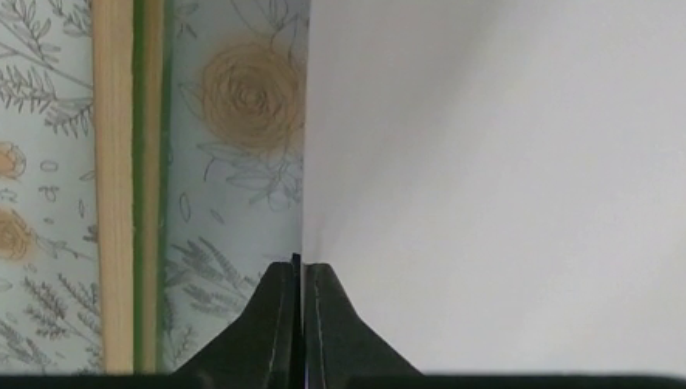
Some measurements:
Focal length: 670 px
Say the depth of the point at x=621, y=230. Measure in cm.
The point at x=621, y=230 sits about 22.7 centimetres away.

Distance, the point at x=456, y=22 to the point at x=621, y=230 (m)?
Estimated: 0.091 metres.

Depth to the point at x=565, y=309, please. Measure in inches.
About 9.6 inches from the camera.

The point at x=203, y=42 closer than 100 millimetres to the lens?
No

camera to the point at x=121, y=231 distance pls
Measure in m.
The camera is 0.250 metres from the point at x=121, y=231.

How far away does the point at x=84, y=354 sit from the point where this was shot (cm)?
The depth is 31.6 centimetres.

